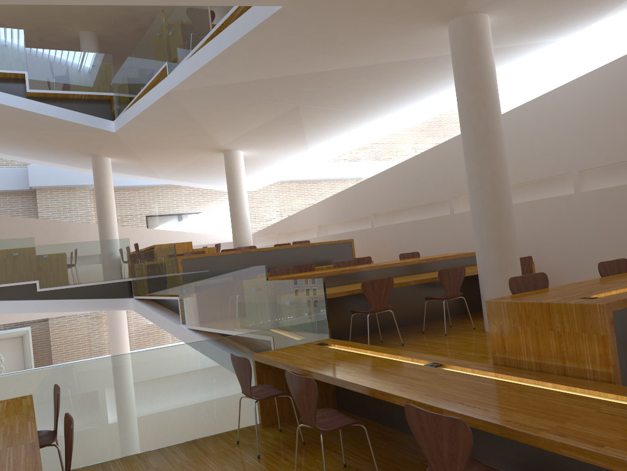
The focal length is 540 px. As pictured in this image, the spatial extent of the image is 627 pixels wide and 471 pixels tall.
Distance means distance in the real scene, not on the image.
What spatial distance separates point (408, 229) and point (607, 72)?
13.7ft

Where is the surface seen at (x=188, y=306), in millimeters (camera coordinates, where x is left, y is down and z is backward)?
(1808, 1035, -7877)

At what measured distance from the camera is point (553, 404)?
7.76 ft

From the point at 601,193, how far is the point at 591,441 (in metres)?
5.23

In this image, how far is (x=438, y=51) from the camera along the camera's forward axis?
674cm

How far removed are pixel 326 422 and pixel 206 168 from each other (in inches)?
445

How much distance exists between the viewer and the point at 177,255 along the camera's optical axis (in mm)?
9814

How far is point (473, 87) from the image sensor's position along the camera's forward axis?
18.2ft

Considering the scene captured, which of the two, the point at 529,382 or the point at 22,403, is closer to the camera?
the point at 529,382

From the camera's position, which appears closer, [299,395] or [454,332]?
[299,395]

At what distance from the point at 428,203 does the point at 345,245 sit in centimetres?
163

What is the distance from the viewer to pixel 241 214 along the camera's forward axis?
11772 millimetres

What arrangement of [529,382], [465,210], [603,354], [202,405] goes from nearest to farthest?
[603,354] → [529,382] → [202,405] → [465,210]

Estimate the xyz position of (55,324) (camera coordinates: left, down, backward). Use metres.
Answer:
(6.60, 2.28, -13.88)

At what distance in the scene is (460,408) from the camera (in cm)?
246

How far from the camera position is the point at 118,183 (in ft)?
48.9

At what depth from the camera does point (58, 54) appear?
1008 cm

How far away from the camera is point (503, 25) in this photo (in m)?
5.96

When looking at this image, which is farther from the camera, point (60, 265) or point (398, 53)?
point (60, 265)

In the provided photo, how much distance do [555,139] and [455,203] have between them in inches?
79.6

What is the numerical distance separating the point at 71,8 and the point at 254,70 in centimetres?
709

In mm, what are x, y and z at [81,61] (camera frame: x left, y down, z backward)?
(4381, -3281, -10265)

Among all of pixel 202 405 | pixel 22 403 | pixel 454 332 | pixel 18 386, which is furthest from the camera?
pixel 454 332
